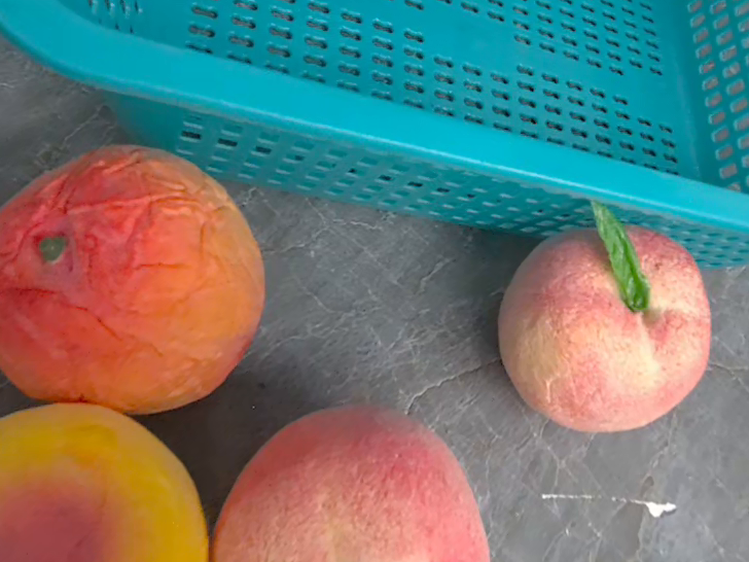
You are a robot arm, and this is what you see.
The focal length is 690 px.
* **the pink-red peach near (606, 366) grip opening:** 76 millimetres.
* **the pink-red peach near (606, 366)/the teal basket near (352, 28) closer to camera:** The pink-red peach.
